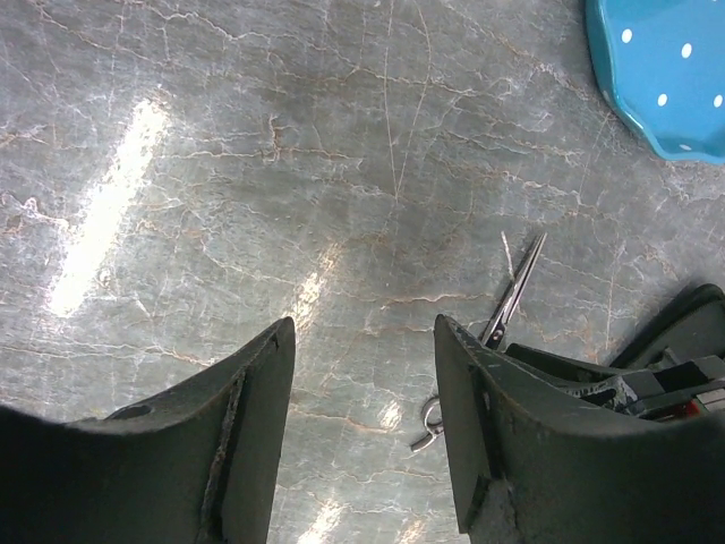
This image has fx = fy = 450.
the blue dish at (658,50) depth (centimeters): 25.5
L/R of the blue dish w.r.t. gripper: right
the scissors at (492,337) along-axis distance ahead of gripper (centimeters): 7.6
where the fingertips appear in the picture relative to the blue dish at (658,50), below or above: below
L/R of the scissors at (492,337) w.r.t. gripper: right
